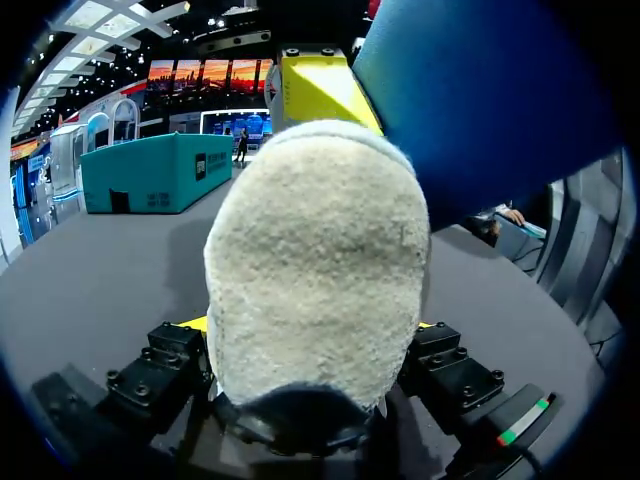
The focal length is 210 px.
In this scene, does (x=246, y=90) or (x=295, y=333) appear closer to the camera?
(x=295, y=333)

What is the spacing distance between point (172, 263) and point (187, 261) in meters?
0.018

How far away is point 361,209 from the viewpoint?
0.147 feet

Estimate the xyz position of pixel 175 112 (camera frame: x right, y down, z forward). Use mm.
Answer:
(-3519, -3240, 3818)

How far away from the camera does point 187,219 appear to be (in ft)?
0.981

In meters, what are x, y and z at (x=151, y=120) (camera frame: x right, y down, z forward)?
(-4.303, -3.162, 3.700)

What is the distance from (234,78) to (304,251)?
18.902ft

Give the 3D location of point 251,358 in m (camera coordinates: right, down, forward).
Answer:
(-0.016, 0.030, 0.046)

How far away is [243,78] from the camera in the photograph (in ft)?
12.616

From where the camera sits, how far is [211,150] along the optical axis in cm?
42.2

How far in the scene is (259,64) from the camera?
146.73 inches

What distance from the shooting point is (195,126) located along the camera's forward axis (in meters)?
4.166

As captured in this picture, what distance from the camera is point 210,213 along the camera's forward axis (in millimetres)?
331

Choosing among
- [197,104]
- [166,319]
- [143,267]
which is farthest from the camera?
[197,104]

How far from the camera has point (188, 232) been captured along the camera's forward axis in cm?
25.8

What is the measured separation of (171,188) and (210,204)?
9.2cm

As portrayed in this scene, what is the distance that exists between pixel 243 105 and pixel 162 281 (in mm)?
5431

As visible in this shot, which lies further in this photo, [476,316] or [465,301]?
[465,301]

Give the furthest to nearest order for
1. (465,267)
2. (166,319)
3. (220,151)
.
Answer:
1. (220,151)
2. (465,267)
3. (166,319)

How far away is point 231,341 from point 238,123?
543.9 centimetres

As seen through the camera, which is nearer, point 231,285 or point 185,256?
point 231,285

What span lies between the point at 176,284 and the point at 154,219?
0.203 m

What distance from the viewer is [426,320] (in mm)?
152
